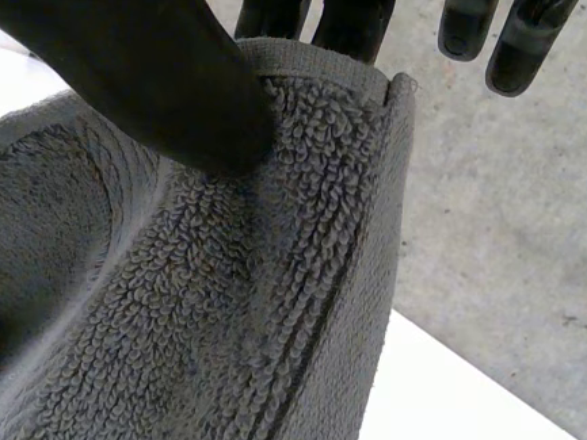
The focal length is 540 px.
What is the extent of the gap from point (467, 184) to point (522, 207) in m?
0.07

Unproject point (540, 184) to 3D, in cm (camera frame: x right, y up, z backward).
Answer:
(27.5, 3.9, -59.0)

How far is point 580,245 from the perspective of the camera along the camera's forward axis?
1.875 ft

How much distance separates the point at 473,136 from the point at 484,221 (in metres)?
0.10

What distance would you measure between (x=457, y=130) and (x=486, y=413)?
1.038ft

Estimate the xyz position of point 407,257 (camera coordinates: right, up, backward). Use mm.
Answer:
(142, -47, -667)

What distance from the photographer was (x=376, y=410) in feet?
1.48

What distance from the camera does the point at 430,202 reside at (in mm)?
651

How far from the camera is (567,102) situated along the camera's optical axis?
575 millimetres

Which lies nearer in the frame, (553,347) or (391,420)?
(391,420)

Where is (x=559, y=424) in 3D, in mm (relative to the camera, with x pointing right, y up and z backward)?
(294, -226, -587)

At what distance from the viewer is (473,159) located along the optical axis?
624 millimetres

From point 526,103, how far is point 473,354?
29.6 cm

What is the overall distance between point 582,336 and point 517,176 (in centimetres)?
18.7

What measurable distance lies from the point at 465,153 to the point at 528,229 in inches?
4.42

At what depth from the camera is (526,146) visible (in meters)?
0.60

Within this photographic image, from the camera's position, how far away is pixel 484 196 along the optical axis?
0.62 meters

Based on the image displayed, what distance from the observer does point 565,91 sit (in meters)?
0.57

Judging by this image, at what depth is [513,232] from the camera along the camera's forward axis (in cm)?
60.5
